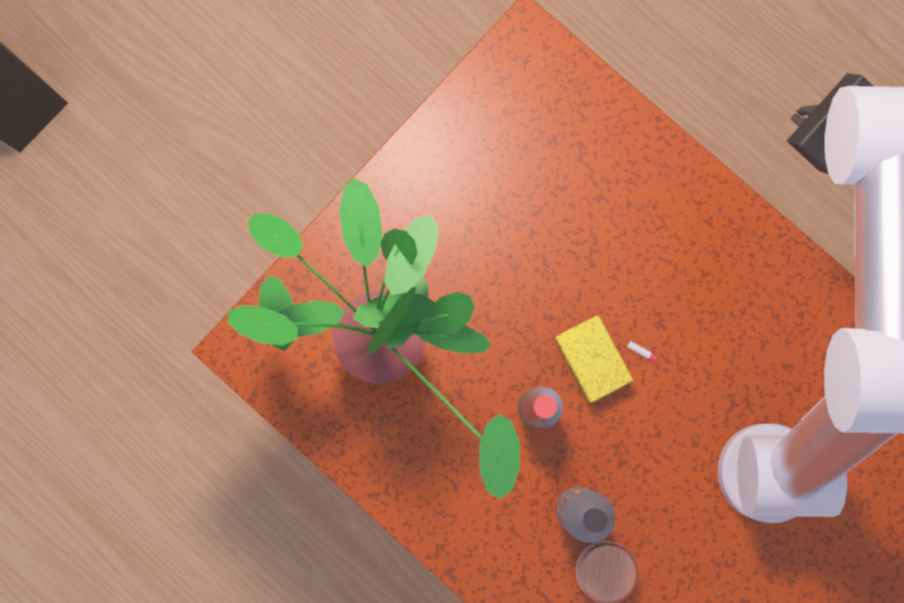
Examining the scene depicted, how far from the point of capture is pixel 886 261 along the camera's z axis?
112.6cm

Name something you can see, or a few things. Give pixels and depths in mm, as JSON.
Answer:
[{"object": "battery", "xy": [641, 350], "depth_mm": 1603}, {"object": "sponge", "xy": [593, 359], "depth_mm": 1575}]

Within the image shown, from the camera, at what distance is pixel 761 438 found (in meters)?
1.466

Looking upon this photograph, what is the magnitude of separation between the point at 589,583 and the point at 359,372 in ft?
1.437

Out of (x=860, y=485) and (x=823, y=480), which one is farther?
(x=860, y=485)

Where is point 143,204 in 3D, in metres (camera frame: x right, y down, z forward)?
(-0.632, -0.198, 2.258)

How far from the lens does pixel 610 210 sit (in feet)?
5.371

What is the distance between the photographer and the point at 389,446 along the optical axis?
1596 millimetres

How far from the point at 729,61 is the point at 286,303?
1.285m

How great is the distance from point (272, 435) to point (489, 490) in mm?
1044

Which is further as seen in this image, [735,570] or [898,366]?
[735,570]

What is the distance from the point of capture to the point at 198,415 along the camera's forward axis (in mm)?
2210

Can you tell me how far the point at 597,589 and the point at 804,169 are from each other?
3.692 feet

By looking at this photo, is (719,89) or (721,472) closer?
(721,472)

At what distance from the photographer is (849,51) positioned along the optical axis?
7.553ft

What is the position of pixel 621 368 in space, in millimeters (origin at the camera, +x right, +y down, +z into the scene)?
(241, 96, 1573)

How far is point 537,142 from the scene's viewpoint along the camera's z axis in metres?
1.648

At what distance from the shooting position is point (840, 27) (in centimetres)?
230.8
